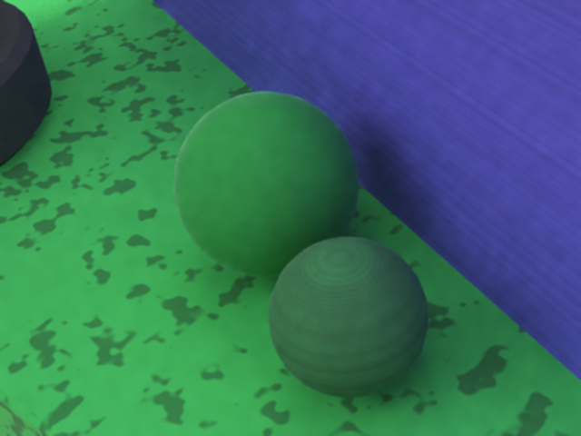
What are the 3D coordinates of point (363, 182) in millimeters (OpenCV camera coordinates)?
(25, -12, 353)

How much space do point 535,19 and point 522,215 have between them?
0.194 ft

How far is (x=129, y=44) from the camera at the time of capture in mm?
463

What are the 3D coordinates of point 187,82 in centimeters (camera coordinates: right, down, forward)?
(-4.3, -5.7, 42.9)

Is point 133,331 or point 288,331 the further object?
point 133,331

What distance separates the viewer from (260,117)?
295mm

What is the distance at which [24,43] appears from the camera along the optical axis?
0.406 meters

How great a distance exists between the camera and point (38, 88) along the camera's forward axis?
0.412 meters

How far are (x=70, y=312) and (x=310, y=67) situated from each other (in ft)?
0.378

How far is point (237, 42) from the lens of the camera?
1.346 ft

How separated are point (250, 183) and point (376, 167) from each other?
6.4 centimetres

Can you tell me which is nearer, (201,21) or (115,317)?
(115,317)

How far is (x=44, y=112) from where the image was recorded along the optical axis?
1.364 ft

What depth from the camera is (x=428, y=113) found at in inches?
11.42

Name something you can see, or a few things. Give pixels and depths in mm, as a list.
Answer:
- ball [348,317]: 255 mm

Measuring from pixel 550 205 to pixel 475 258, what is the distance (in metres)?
0.051

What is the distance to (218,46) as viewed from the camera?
0.434 meters

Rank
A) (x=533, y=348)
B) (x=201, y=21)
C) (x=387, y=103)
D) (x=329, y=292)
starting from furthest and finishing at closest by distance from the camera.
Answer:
(x=201, y=21) → (x=387, y=103) → (x=533, y=348) → (x=329, y=292)
